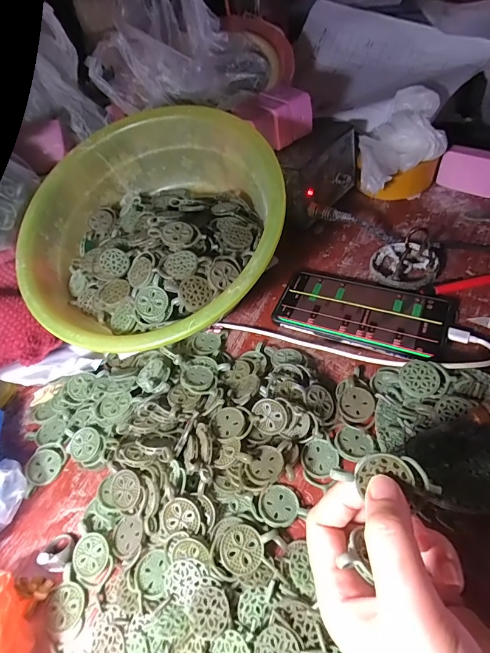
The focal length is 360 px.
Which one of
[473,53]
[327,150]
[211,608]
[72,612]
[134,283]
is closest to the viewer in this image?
[211,608]

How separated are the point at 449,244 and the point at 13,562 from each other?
518mm

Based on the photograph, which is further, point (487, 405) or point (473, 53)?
point (473, 53)

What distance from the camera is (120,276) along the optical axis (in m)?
0.35

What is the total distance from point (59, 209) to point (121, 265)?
0.399 feet

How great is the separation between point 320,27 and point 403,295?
0.48 m

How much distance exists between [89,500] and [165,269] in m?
0.21

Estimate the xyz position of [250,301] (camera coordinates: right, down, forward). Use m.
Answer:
(0.007, -0.028, 0.409)

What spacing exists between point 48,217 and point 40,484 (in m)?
0.27

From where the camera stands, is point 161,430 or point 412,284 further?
point 412,284

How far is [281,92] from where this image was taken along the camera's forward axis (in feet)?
1.38

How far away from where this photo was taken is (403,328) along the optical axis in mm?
337

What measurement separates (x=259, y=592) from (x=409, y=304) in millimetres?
280

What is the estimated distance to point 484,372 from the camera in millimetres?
283

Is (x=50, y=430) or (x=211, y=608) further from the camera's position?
(x=50, y=430)

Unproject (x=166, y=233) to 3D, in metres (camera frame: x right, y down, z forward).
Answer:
(-0.072, -0.086, 0.328)

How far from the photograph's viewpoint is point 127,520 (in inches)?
10.99

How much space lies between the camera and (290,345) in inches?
14.05

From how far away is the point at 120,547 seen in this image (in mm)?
270

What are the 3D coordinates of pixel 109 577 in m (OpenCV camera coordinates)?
(-0.099, 0.184, 0.261)

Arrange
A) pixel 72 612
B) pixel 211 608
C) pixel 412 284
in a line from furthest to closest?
pixel 412 284, pixel 72 612, pixel 211 608

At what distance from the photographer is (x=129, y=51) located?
0.45 m

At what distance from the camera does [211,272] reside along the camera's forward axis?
0.31m
